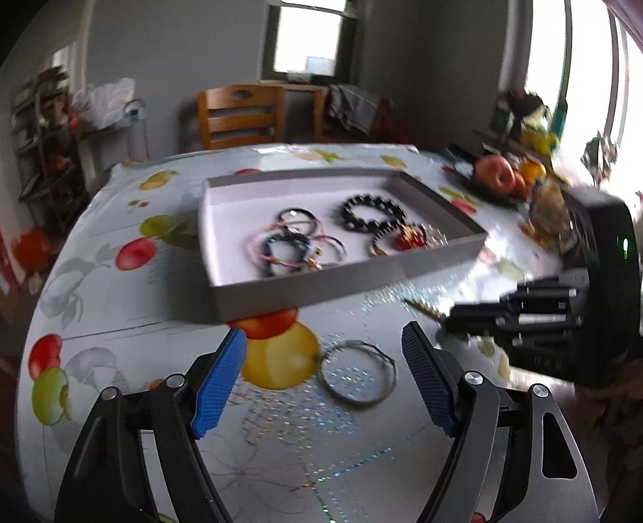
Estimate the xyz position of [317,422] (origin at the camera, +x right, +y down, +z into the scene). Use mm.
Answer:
(-2, 91, 125)

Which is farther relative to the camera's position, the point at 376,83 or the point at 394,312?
the point at 376,83

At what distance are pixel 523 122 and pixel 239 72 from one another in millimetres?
1287

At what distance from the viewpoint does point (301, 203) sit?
316 mm

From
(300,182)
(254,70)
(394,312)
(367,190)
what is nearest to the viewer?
(394,312)

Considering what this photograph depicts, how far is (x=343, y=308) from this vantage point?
0.194 meters

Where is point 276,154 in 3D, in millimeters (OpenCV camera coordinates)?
(-92, -218, 483)

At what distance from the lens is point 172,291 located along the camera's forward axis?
0.186 m

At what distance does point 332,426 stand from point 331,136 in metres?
1.222

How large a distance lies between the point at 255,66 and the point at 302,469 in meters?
1.368

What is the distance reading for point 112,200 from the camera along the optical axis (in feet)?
0.975

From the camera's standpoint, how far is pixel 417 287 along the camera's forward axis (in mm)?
222

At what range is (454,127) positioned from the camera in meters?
1.013

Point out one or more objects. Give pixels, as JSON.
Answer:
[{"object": "silver ring", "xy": [359, 373]}]

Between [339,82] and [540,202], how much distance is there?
4.178 ft

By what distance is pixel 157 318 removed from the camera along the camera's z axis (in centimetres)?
16.3

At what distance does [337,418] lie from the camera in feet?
0.417

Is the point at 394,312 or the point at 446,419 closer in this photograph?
the point at 446,419
